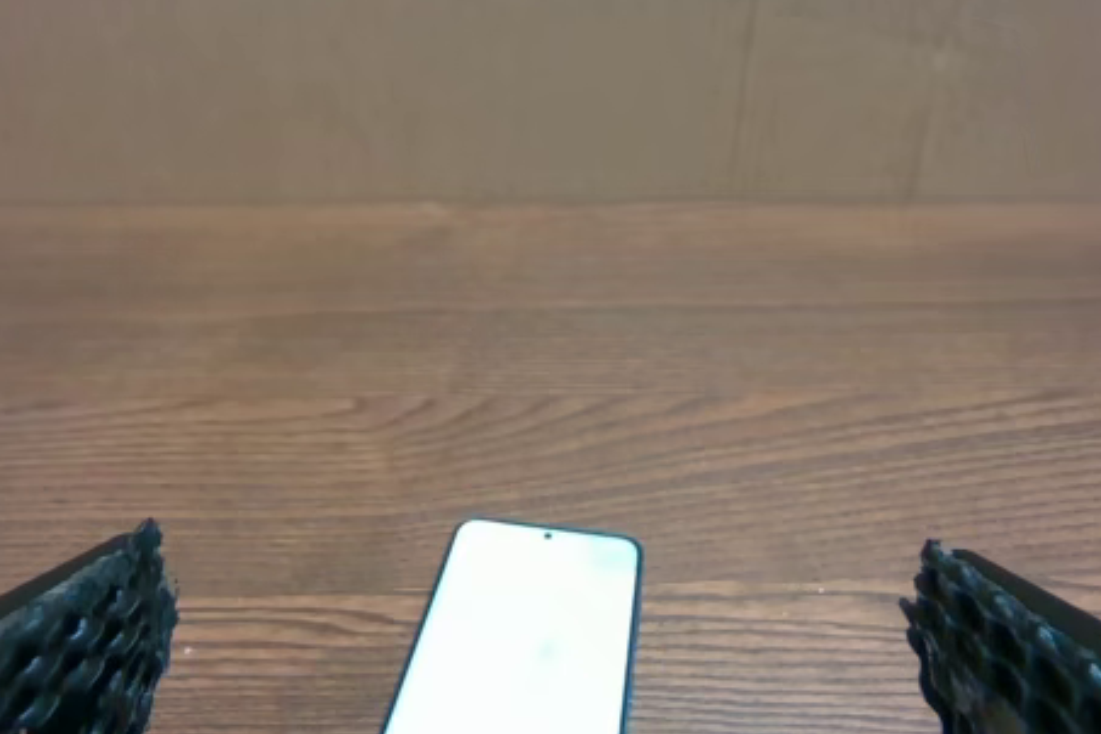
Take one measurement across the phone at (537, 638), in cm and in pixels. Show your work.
Real size ≈ 7.5 cm
Opposite edges: (420, 626), (633, 648)
Apparent size = √((633 − 420)² + (648 − 626)²) = 214 px
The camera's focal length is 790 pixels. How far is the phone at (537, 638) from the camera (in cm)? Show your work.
Depth = focal length × real size ÷ apparent size = 790 × 7.5 ÷ 214 = 27.7 cm
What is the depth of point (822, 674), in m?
0.271
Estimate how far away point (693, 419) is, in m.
0.392
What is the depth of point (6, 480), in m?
0.353
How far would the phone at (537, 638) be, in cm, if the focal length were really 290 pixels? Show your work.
Depth = focal length × real size ÷ apparent size = 290 × 7.5 ÷ 214 = 10.2 cm
